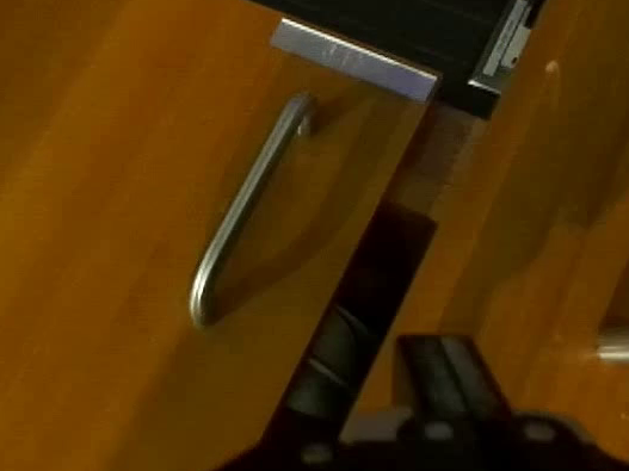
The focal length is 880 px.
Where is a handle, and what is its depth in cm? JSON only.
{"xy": [295, 119], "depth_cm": 35.0}
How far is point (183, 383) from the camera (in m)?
0.341
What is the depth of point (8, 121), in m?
0.388
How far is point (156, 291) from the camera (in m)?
0.356
